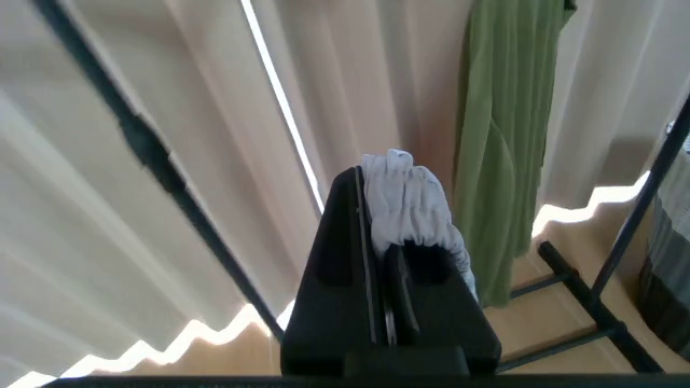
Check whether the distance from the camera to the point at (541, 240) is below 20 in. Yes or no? No
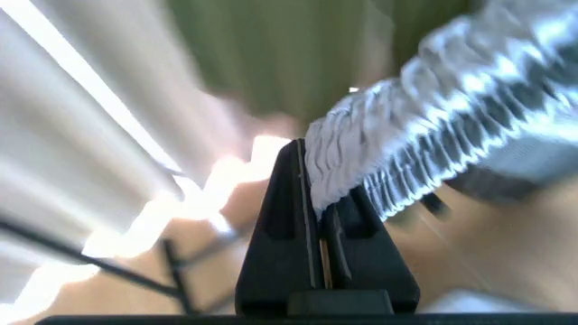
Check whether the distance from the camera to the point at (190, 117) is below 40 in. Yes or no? Yes
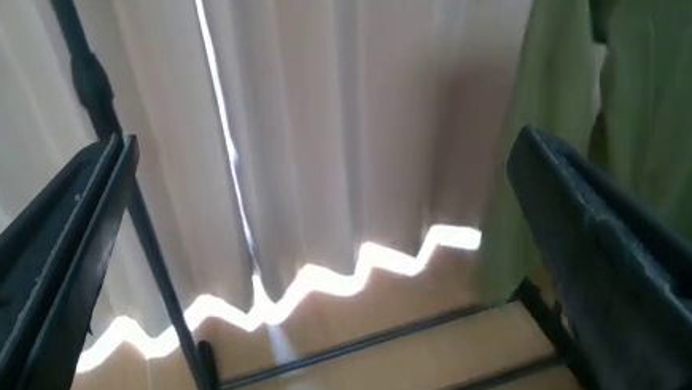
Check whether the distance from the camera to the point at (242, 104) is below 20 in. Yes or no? No
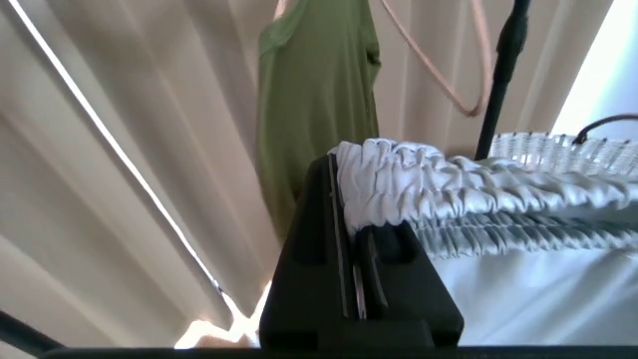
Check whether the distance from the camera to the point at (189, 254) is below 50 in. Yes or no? Yes
